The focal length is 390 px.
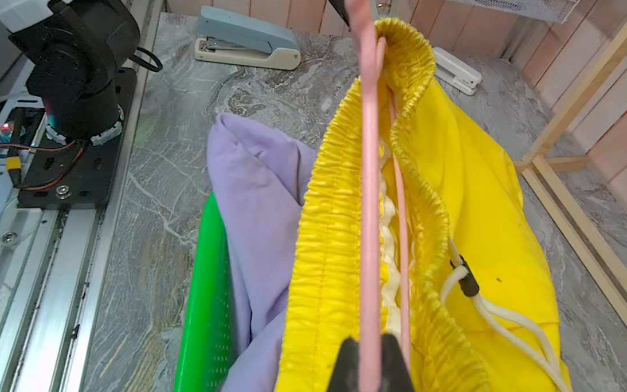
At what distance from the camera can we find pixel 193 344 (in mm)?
264

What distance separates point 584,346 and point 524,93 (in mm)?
477

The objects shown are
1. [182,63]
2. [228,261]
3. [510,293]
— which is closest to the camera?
[510,293]

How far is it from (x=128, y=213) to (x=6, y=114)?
181 millimetres

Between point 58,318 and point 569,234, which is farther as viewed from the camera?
point 569,234

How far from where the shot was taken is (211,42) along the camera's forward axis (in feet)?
1.853

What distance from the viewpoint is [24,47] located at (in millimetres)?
352

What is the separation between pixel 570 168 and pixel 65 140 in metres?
0.699

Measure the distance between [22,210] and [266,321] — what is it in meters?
0.258

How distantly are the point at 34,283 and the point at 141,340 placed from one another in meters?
0.102

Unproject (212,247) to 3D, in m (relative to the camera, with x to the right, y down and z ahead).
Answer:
(-0.071, 0.032, 0.304)

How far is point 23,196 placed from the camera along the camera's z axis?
405mm

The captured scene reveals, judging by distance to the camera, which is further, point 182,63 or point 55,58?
point 182,63

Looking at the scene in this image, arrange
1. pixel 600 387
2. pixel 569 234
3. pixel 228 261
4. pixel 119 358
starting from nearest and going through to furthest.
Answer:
pixel 228 261 < pixel 119 358 < pixel 600 387 < pixel 569 234

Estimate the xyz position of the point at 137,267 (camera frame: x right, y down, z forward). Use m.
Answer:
(-0.155, 0.057, 0.390)

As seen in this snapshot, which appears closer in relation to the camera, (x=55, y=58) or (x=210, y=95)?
(x=55, y=58)

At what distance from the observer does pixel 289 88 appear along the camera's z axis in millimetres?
571

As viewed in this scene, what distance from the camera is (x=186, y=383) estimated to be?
0.252 m

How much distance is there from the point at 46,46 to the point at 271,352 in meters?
0.296

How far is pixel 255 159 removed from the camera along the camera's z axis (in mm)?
335

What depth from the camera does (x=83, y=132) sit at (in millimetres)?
432

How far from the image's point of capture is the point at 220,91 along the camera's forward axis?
0.539 m

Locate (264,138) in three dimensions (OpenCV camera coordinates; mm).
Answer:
(-41, -49, 342)
